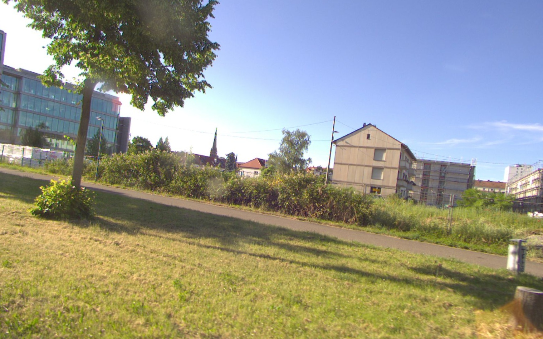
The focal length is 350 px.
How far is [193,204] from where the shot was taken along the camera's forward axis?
1768 cm

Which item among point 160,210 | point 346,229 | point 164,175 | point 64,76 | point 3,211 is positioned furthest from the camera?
point 164,175

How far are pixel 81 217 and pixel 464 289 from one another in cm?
908

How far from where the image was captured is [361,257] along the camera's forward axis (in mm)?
8594

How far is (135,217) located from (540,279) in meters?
11.0

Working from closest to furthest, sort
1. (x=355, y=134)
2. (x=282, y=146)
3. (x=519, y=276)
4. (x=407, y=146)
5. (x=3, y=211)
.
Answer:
(x=519, y=276)
(x=3, y=211)
(x=407, y=146)
(x=355, y=134)
(x=282, y=146)

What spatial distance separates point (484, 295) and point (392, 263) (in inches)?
90.2

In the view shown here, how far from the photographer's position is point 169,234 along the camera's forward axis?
9175 millimetres

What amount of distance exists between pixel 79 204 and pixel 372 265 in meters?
7.79

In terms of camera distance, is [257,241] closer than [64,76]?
Yes

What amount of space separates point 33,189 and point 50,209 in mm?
8264

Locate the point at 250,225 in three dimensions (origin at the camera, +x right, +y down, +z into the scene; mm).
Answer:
(-700, 1834, 11819)

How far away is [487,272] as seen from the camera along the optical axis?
335 inches

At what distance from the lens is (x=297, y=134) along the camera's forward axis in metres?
63.3

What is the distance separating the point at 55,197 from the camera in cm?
901

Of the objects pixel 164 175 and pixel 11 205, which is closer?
pixel 11 205

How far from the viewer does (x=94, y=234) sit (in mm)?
7677

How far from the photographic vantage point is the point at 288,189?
17.9 m

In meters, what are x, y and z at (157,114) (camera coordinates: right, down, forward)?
(-3.43, -1.59, 10.65)

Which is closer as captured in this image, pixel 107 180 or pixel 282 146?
pixel 107 180

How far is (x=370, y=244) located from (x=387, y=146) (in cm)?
4648

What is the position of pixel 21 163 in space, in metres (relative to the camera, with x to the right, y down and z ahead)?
(-23.70, -0.57, 32.63)

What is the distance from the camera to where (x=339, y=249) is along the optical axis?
9.34 metres
